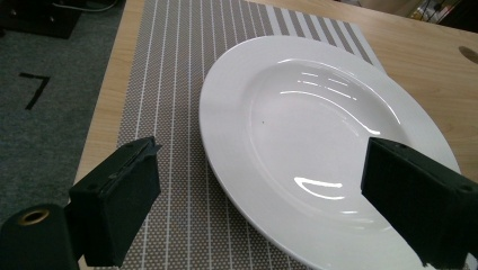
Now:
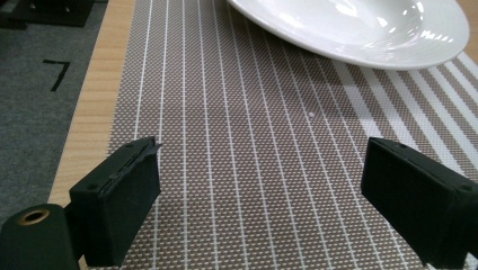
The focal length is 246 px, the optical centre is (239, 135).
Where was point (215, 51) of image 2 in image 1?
[203, 211]
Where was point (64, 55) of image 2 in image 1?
[44, 69]
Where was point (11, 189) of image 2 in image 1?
out of view
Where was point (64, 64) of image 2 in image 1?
[43, 79]
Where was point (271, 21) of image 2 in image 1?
[266, 220]
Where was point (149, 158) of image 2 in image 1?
on the gripper
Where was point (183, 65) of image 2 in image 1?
[165, 239]
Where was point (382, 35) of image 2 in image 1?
hidden
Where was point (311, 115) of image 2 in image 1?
out of view
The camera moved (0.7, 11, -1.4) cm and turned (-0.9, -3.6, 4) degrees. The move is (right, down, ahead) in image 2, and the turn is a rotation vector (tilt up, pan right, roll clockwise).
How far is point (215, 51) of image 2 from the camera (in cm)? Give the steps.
Same point in image 1: (203, 211)
Lens distortion: small
Without the rotation = (203, 211) rotated by (0.9, 3.6, -4) degrees = (224, 208)
Parallax in y = 208 - 51 = 157 px
Pixels from centre = 208 - 135 = 73 px
Depth = (focal length * move down - pixels from centre * move ahead) / parallax = (246 * 11 - 73 * (-1.4)) / 157 = (2706 - (-102.2)) / 157 = 2808.2 / 157 = 17.9 cm
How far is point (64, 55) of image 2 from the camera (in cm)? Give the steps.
Same point in image 1: (44, 69)
Lens distortion: small
Without the rotation = (44, 69) rotated by (0.9, 3.6, -4) degrees = (63, 81)
Parallax in y = 81 - 55 = 26 px
Pixels from centre = 81 - 135 = -54 px
Depth = (focal length * move down - pixels from centre * move ahead) / parallax = (246 * 11 - (-54) * (-1.4)) / 26 = (2706 - 75.6) / 26 = 2630.4 / 26 = 101.2 cm
